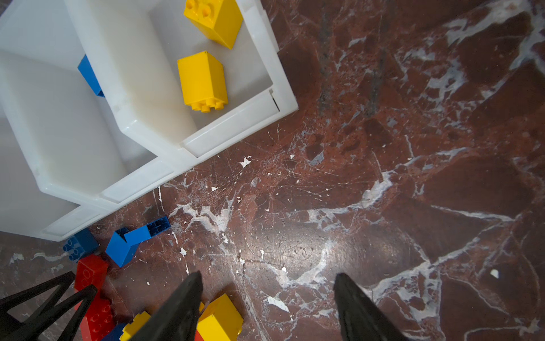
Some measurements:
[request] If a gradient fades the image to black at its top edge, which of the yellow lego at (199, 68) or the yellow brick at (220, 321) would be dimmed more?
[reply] the yellow lego
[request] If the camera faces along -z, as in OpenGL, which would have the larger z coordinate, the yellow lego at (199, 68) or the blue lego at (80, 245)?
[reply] the yellow lego
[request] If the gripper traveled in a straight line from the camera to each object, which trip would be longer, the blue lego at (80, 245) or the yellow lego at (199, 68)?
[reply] the blue lego
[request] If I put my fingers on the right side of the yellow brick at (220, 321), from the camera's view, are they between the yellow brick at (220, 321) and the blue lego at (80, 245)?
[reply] no
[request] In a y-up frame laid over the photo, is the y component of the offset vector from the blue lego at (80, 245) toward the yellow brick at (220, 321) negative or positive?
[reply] negative
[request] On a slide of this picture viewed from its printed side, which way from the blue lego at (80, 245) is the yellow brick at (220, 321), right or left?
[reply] right
